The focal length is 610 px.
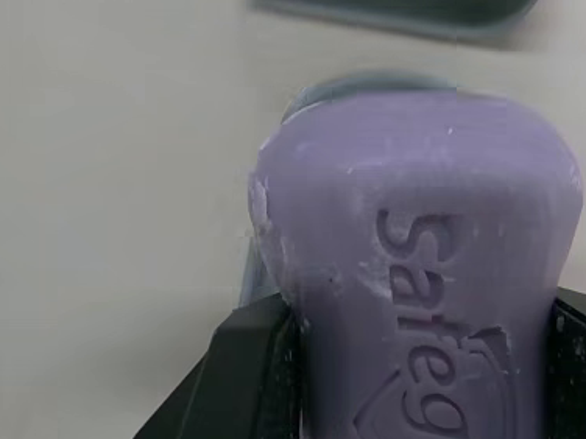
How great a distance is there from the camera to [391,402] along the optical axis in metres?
0.078

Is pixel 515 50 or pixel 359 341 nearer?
pixel 359 341

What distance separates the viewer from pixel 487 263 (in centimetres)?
7.6

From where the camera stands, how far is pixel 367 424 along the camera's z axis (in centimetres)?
7.9

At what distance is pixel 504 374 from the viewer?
77 mm

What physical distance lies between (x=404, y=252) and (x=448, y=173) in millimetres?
11

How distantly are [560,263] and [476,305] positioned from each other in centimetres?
1.4

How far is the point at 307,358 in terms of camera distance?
83 millimetres

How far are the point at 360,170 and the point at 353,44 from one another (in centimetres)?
6.1

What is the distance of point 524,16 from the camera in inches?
5.01

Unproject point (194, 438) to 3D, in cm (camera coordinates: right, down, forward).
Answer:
(-1.0, 2.3, 6.3)

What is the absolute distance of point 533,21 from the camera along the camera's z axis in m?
0.126

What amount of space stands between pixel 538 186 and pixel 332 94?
0.204 ft

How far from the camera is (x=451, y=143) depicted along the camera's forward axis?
3.02 inches

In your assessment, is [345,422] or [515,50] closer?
[345,422]

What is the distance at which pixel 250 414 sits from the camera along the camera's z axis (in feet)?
0.210

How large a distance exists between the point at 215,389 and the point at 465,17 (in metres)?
0.095

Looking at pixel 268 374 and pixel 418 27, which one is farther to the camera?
pixel 418 27

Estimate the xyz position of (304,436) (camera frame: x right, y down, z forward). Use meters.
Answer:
(0.002, 0.031, 0.086)

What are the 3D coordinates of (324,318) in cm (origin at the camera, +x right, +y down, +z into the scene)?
(0.4, 1.3, 8.0)
